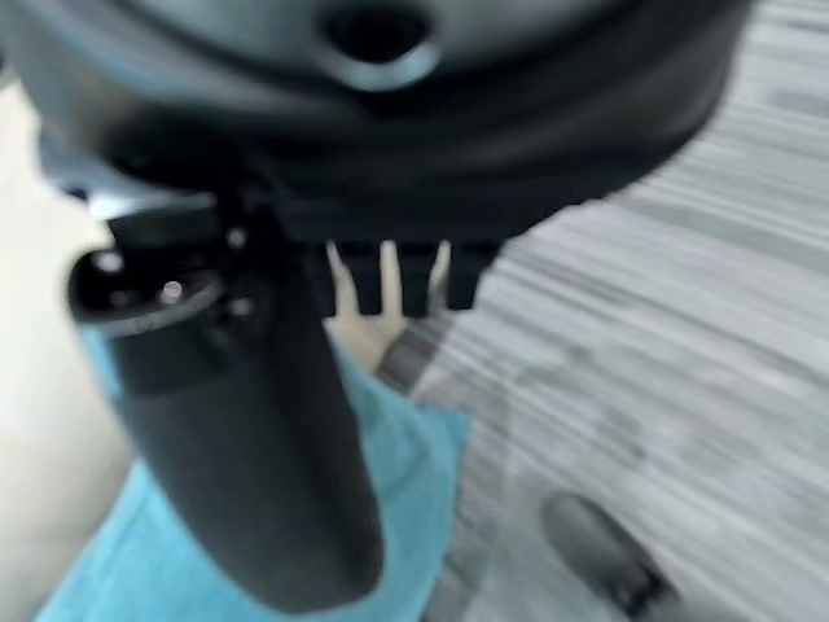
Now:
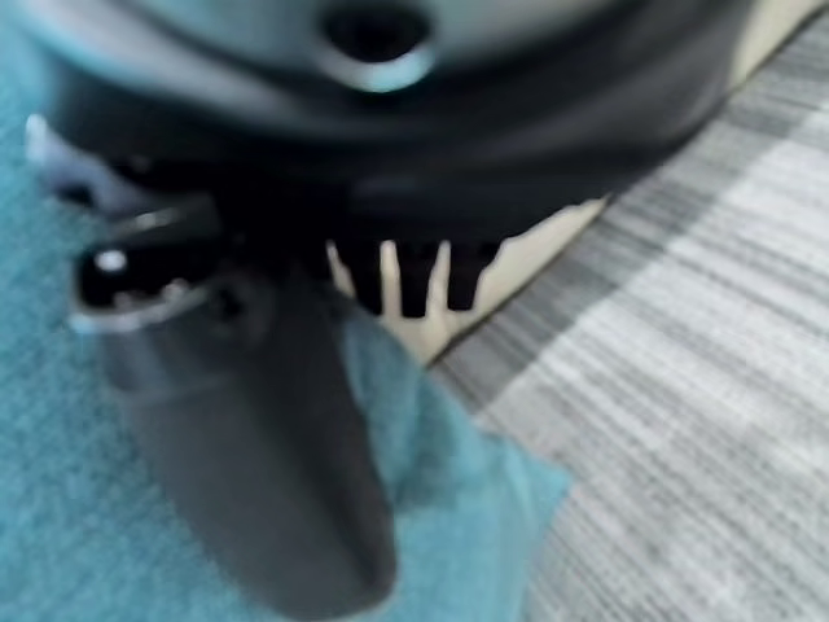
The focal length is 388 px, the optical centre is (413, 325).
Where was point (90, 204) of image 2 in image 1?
on the gripper
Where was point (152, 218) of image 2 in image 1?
moved
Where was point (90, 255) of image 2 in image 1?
on the gripper
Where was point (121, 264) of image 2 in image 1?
on the gripper
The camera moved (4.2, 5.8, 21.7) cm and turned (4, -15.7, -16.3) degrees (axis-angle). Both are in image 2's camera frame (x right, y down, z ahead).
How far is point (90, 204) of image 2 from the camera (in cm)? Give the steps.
Match in image 1: it moves with the camera, so can't triangulate
Estimated depth ~ 5.7 cm
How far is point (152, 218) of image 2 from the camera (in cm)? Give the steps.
Match in image 1: it moved, so can't triangulate
Estimated depth ~ 5.3 cm
